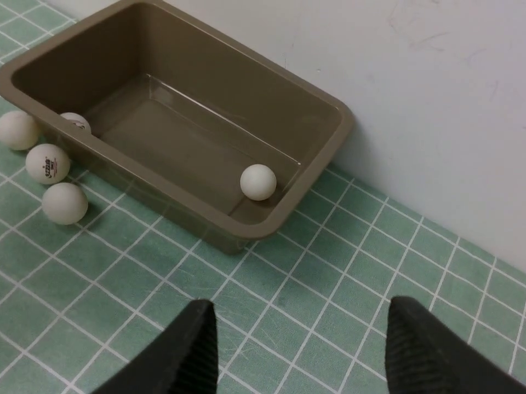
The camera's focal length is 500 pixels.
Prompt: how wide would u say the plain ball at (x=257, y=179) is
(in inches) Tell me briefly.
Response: Edge to edge, the plain ball at (x=257, y=179) spans 1.5 inches.

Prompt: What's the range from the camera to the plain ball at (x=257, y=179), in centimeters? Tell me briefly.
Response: The plain ball at (x=257, y=179) lies at roughly 53.3 centimeters from the camera.

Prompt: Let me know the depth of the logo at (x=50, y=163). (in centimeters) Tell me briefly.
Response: Looking through the camera, the logo at (x=50, y=163) is about 48.4 centimeters away.

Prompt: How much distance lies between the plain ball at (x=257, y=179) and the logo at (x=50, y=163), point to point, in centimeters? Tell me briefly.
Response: The estimated distance from the logo at (x=50, y=163) to the plain ball at (x=257, y=179) is 20.4 centimeters.

